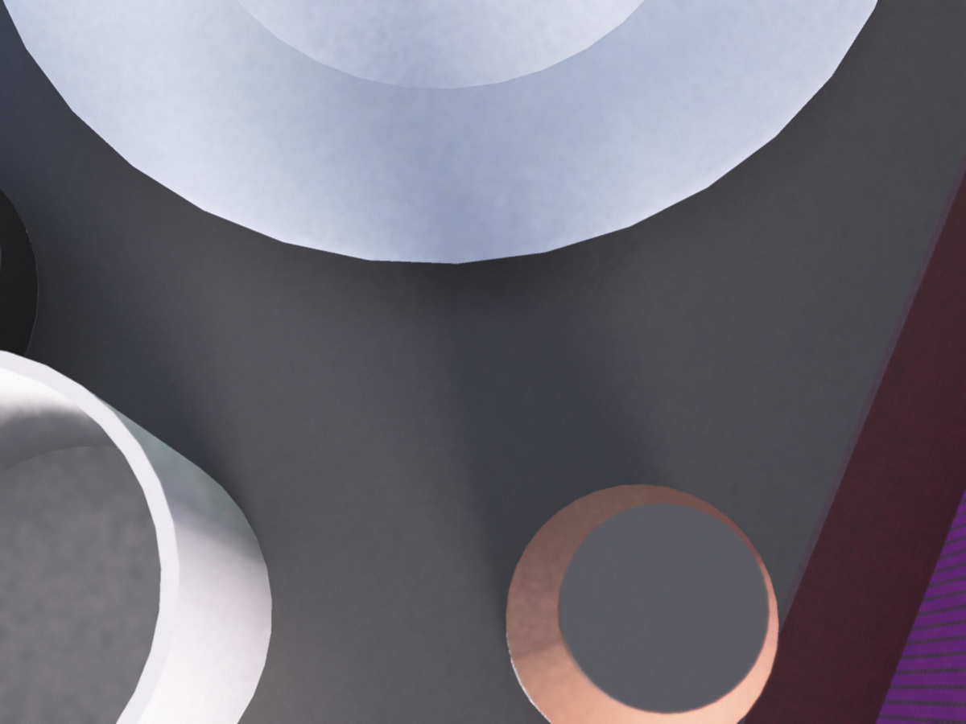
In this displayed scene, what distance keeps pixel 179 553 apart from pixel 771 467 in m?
0.15

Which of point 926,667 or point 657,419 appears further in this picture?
point 926,667

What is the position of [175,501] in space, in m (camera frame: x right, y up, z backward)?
(-0.054, -0.024, -0.251)

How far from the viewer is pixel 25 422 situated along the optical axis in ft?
0.99

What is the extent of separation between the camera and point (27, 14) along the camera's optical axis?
343 mm

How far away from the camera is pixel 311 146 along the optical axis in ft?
1.12

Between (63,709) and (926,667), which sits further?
(926,667)

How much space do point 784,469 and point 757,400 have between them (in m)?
0.02

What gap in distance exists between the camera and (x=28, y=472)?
33.4 centimetres

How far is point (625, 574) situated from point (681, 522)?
11 millimetres

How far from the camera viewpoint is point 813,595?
3.443ft

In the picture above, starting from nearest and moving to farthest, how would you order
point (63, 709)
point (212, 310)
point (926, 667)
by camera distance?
point (63, 709)
point (212, 310)
point (926, 667)

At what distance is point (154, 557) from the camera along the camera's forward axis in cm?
32.9

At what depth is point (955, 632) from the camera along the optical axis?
3.044 feet

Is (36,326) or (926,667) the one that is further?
(926,667)

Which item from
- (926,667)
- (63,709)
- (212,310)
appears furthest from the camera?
(926,667)

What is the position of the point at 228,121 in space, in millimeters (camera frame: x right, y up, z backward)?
(-61, 58, -342)

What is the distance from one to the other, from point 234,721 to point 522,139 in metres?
0.15

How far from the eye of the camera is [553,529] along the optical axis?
0.790ft

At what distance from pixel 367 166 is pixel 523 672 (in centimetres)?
14.6

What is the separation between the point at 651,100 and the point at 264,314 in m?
0.11

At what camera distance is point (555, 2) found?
0.36 meters

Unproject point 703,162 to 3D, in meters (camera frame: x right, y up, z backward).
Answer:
(0.051, 0.046, -0.332)
